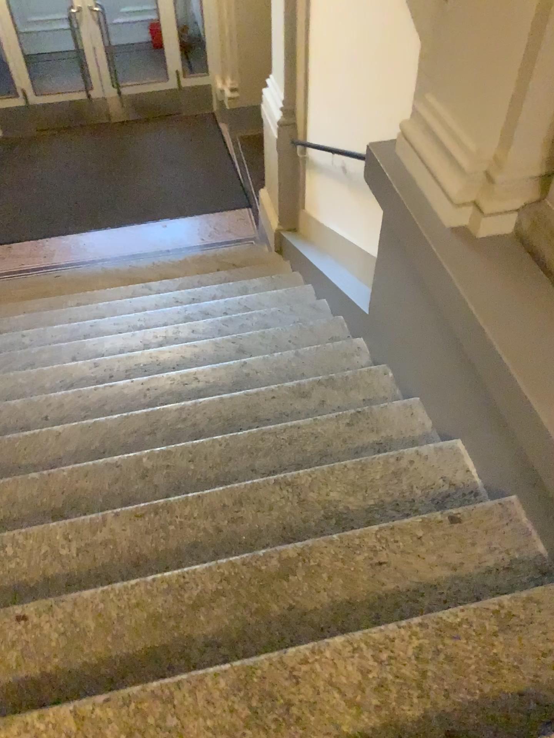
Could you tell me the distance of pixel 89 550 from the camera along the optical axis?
1976 millimetres

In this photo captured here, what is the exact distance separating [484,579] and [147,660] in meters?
0.95

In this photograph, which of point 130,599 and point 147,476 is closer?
point 130,599

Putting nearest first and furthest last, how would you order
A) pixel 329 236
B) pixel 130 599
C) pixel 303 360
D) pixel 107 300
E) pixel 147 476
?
pixel 130 599 → pixel 147 476 → pixel 303 360 → pixel 329 236 → pixel 107 300

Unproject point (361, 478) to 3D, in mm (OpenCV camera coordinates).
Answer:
(299, 414, 2154)

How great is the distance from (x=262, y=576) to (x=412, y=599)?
423 millimetres

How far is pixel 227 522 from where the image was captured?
2031mm

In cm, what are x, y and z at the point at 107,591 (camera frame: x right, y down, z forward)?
(-48, 65, 173)

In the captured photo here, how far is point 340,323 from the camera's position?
357 cm

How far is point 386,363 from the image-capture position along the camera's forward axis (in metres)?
2.93

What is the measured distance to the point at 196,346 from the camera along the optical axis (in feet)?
11.4

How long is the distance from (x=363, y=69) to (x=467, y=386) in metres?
1.79

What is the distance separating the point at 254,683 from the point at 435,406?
1.32m

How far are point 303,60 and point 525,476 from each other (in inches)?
124

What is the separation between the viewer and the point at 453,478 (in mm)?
2117

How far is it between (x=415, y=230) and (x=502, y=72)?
0.56 m

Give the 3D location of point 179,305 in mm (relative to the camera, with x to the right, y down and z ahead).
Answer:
(-671, -386, 4230)

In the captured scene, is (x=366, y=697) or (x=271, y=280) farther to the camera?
(x=271, y=280)

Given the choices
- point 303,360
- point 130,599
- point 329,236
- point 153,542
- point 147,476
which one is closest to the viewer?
point 130,599

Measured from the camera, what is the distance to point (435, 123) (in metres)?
2.13

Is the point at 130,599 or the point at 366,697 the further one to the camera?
the point at 130,599

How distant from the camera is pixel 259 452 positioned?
240 centimetres

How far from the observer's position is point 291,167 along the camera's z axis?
4.55 meters
